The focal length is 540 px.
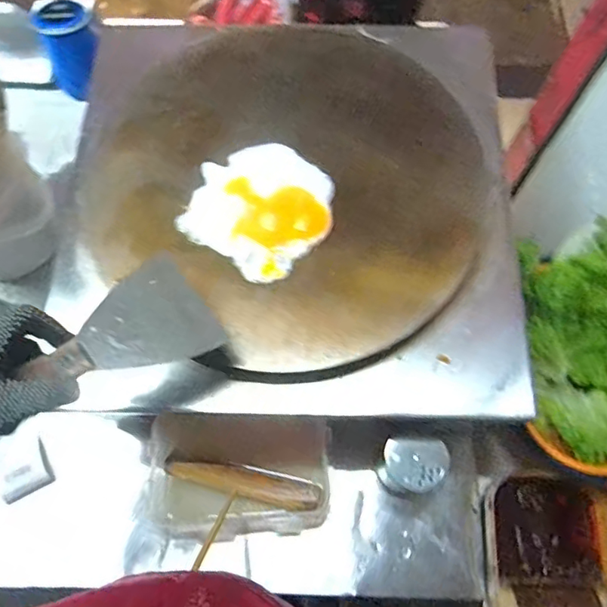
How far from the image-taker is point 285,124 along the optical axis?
21.92 inches

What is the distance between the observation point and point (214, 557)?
2.283 ft

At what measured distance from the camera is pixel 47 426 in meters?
0.673

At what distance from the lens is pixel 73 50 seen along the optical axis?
2.695 feet

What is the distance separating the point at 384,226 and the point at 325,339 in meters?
0.124

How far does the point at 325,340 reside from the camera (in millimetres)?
480

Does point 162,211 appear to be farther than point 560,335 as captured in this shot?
No

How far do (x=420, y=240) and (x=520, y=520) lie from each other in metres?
0.353

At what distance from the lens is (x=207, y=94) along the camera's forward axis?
563mm

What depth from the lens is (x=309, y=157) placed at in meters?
0.545

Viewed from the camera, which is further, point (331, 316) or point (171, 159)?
point (171, 159)

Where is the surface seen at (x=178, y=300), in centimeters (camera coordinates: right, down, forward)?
(-10.1, -0.3, 44.1)

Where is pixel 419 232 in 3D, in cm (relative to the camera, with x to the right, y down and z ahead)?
(10.9, -6.7, 51.2)

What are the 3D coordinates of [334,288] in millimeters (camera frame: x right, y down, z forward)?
(29, -14, 495)

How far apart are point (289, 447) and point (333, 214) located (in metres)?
0.266

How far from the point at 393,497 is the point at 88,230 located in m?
0.441

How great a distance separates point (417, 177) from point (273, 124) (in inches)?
6.13

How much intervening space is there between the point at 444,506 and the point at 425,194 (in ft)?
1.164

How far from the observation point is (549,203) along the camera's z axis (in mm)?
802

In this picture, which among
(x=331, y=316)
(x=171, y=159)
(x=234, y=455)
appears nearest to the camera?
(x=331, y=316)

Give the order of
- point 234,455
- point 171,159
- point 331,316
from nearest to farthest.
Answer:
point 331,316 → point 171,159 → point 234,455

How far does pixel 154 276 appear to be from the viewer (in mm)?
439
